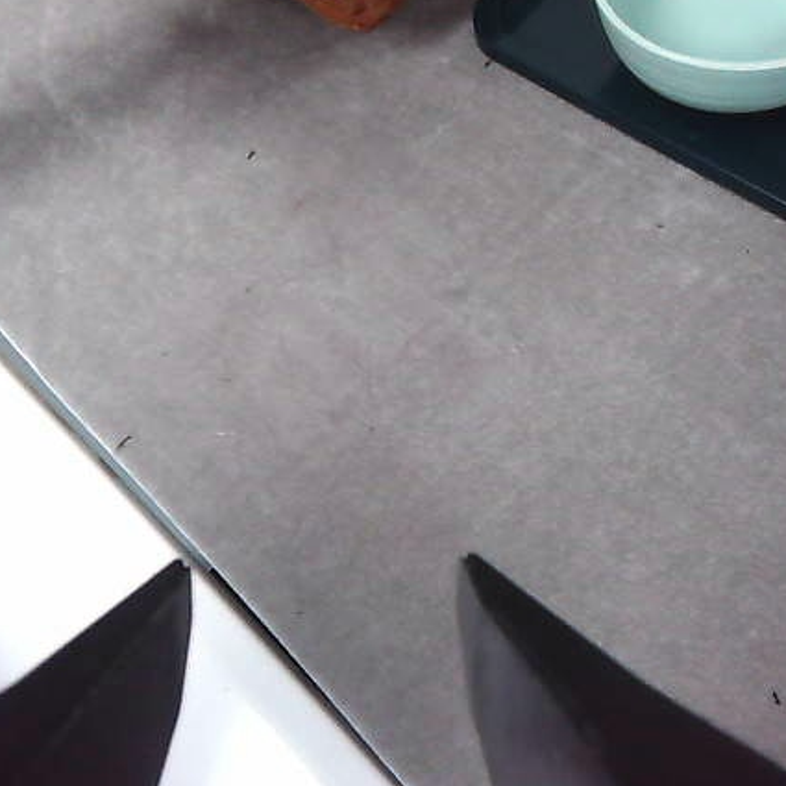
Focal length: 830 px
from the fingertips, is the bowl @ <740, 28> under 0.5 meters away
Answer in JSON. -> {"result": true}
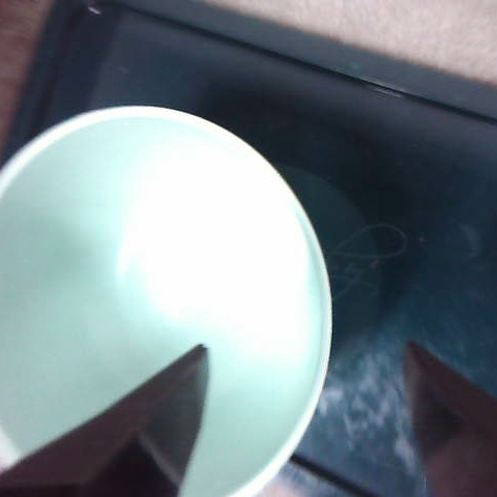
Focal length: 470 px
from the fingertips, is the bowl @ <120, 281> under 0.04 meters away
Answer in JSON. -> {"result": false}
